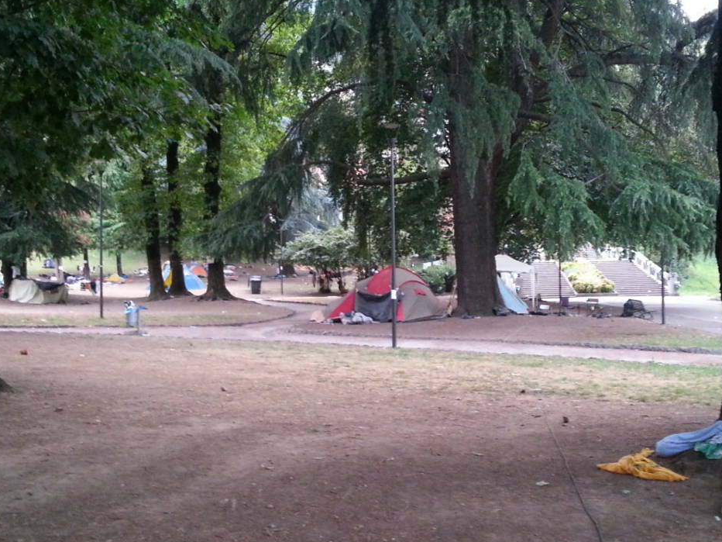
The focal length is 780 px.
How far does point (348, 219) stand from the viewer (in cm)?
2914

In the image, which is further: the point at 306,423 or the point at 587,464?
the point at 306,423

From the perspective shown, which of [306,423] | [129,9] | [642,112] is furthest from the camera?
[642,112]

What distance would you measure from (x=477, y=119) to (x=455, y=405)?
13037 mm

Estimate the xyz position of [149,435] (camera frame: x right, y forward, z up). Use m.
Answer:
(-2.00, 7.36, -1.55)

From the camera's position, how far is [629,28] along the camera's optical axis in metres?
23.1

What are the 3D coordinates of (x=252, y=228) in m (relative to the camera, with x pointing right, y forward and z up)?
(-3.76, 27.07, 1.48)

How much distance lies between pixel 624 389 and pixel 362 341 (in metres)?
10.8

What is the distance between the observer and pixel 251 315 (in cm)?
2901

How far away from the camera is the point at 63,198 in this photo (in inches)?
1032

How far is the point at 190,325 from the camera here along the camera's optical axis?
25432 mm

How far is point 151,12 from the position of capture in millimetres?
9400

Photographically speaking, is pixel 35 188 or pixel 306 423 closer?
pixel 306 423

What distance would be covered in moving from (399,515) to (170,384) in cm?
632

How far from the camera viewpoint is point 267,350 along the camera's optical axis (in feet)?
53.2

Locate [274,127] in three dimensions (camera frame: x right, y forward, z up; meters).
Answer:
(-4.13, 37.23, 6.85)

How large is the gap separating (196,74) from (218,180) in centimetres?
1229

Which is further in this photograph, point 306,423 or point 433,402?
point 433,402

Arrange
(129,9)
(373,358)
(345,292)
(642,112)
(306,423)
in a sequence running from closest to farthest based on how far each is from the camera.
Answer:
(306,423) < (129,9) < (373,358) < (642,112) < (345,292)

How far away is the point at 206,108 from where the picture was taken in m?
11.5

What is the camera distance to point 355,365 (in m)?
13.8

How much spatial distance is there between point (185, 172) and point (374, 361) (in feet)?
73.8

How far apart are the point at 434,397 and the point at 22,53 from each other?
6.22m
